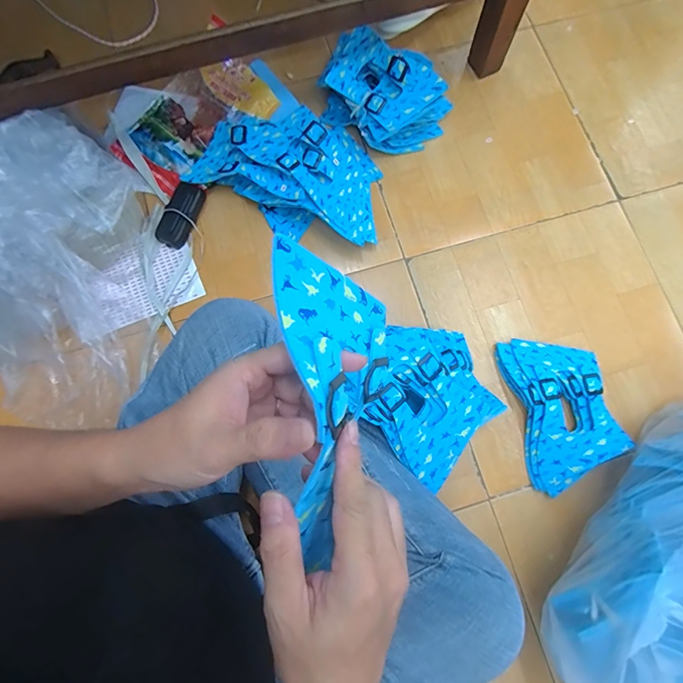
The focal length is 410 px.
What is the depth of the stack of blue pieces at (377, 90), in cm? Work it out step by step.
Edge pixels: (322, 73), (442, 133)
Physical size ~ 23.1 cm
Apparent size = sqrt((442 - 322)**2 + (133 - 73)**2) = 134 px
Depth = focal length * physical size / apparent size = 410 * 23.1 / 134 = 70.7 cm
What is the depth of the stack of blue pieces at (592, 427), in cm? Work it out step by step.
Edge pixels: (512, 339), (556, 496)
Physical size ~ 24.9 cm
Apparent size = sqrt((556 - 512)**2 + (496 - 339)**2) = 163 px
Depth = focal length * physical size / apparent size = 410 * 24.9 / 163 = 62.6 cm
